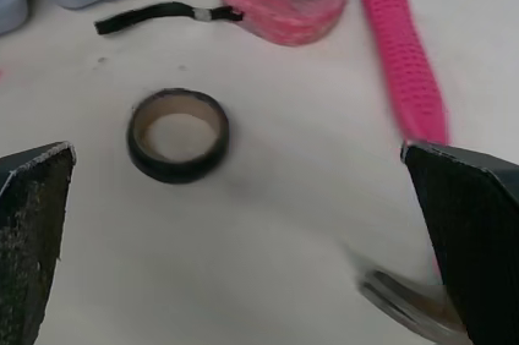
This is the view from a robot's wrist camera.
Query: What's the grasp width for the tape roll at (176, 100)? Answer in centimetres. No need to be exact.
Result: 4
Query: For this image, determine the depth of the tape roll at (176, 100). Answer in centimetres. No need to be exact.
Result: 22
